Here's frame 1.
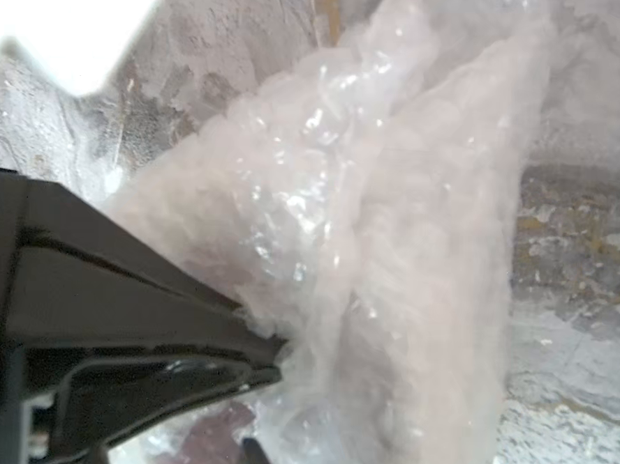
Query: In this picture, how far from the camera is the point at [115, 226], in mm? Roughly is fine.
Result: 105 millimetres
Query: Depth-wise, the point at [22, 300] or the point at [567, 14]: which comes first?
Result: the point at [22, 300]
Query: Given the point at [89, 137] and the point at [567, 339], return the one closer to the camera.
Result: the point at [567, 339]
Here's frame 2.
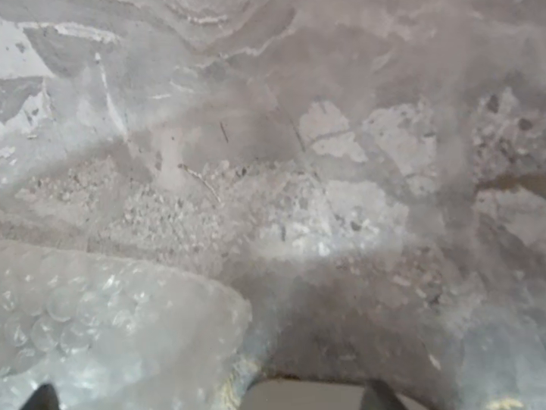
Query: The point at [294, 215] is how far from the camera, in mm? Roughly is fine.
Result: 133 millimetres
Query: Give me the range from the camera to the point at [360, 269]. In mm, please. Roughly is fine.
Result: 130 millimetres
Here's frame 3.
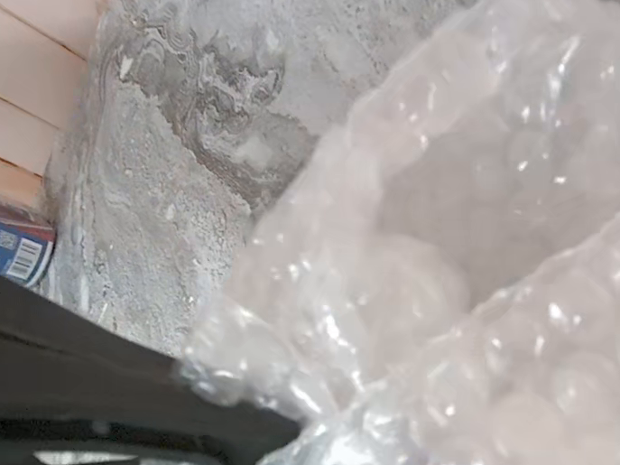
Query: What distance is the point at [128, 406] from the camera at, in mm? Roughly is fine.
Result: 89 millimetres
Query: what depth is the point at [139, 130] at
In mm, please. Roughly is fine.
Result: 483 millimetres
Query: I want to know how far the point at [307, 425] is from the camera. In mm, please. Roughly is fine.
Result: 94 millimetres
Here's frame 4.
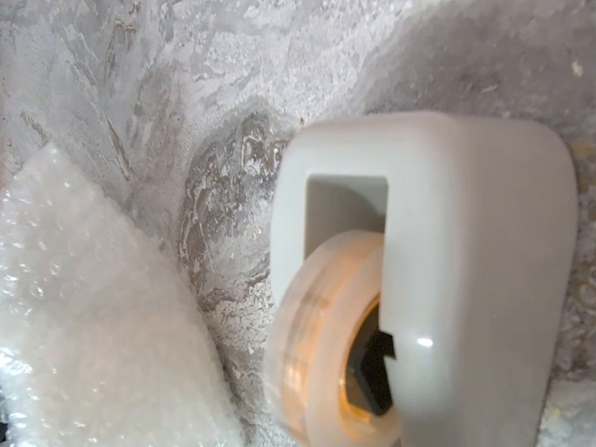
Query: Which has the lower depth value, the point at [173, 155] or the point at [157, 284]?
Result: the point at [157, 284]
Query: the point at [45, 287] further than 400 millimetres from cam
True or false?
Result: false
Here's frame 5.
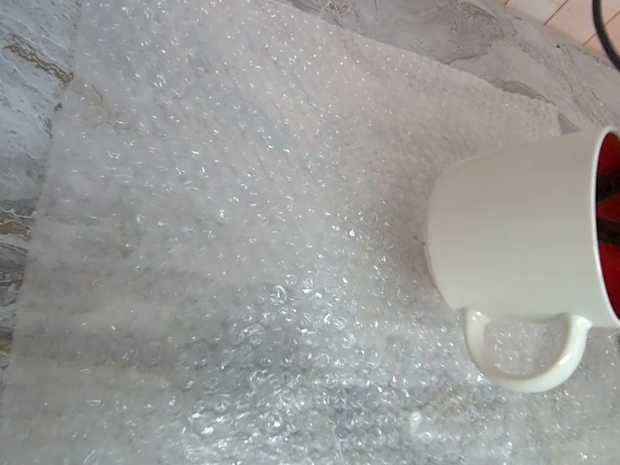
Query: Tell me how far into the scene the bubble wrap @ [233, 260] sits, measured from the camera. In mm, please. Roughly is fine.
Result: 234 millimetres
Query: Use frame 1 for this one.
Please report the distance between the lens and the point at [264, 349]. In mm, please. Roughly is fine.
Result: 121 millimetres
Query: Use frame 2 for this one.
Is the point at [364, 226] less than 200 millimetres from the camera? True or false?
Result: true
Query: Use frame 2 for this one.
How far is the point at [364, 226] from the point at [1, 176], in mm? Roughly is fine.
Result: 128 millimetres
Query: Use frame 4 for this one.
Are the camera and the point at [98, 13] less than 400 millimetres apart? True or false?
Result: true
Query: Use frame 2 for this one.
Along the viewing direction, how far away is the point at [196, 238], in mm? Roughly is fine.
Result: 147 millimetres
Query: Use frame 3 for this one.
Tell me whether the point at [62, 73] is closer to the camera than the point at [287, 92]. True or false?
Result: false
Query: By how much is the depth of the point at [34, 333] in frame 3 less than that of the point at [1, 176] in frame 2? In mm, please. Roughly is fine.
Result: 78 millimetres
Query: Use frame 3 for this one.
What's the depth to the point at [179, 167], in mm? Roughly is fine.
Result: 419 millimetres
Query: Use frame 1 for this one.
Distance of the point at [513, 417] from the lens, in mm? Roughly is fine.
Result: 192 millimetres
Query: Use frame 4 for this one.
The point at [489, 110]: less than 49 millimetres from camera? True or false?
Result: false
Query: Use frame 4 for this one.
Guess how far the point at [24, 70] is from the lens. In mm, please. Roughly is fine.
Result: 511 millimetres
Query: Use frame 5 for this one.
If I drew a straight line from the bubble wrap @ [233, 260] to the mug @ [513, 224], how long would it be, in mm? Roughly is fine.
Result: 136 millimetres
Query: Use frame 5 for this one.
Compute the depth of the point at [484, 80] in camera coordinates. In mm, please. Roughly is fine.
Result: 394 millimetres
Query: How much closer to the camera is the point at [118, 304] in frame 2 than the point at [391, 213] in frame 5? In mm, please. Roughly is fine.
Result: 130 millimetres
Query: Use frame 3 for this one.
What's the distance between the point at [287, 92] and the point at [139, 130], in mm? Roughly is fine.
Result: 175 millimetres
